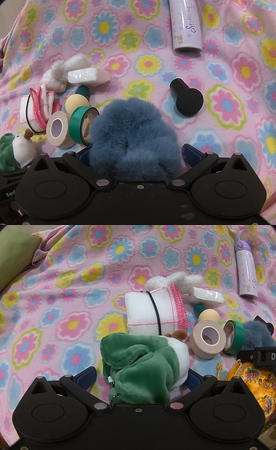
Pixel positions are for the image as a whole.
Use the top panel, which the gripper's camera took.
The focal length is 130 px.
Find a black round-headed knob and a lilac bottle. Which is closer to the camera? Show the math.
Black round-headed knob: at (187, 99), depth ≈ 15.6 cm
Lilac bottle: at (187, 24), depth ≈ 20.0 cm
Comparison: 15.6 < 20.0
Closer: black round-headed knob
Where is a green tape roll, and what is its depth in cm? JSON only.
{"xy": [78, 125], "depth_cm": 12.8}
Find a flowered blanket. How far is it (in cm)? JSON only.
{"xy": [148, 64], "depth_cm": 24.1}
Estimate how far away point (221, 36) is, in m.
0.20
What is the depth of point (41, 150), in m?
0.16
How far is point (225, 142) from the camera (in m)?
0.14
